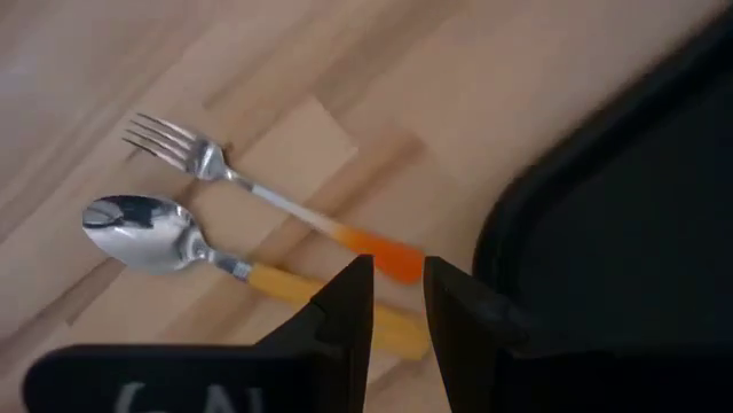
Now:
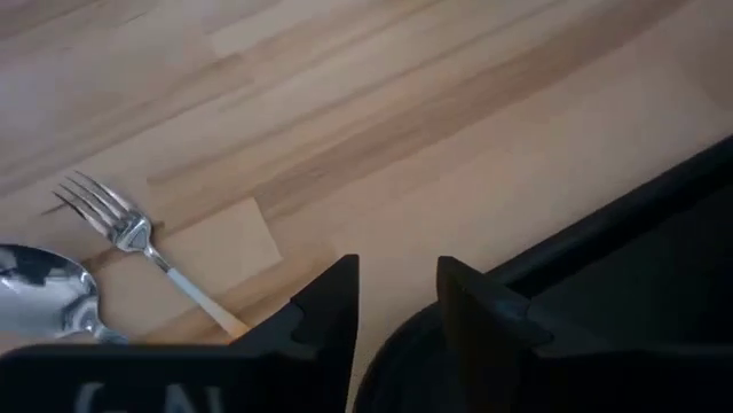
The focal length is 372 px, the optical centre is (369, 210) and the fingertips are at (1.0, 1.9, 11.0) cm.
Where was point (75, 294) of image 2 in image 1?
[179, 228]
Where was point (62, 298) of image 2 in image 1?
[170, 234]
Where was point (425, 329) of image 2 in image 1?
[520, 201]
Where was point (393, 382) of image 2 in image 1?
[506, 246]
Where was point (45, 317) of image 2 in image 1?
[163, 253]
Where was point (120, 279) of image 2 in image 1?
[212, 205]
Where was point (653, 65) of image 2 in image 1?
out of view
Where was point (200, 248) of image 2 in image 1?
[276, 159]
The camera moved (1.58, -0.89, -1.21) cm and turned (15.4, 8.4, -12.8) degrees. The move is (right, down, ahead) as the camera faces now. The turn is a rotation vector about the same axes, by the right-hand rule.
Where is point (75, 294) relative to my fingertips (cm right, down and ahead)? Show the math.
In image 1: (179, 228)
Lens distortion: small, but the parallax is too slight for a reliable depth
Depth by eye ~ 18.6 cm
Right of the camera ~ -14.9 cm
Down from the camera ~ 4.2 cm
From the fingertips = (right, down, depth) - fingertips = (-14.9, 4.2, 18.6) - (1.0, 1.9, 11.0) = (-15.9, 2.3, 7.6) cm
Is that point where the fingertips would close? no
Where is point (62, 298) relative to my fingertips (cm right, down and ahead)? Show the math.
In image 1: (170, 234)
Lens distortion: small, but the parallax is too slight for a reliable depth
Depth by eye ~ 18.4 cm
Right of the camera ~ -15.4 cm
Down from the camera ~ 4.4 cm
From the fingertips = (right, down, depth) - fingertips = (-15.4, 4.4, 18.4) - (1.0, 1.9, 11.0) = (-16.4, 2.5, 7.4) cm
Is that point where the fingertips would close? no
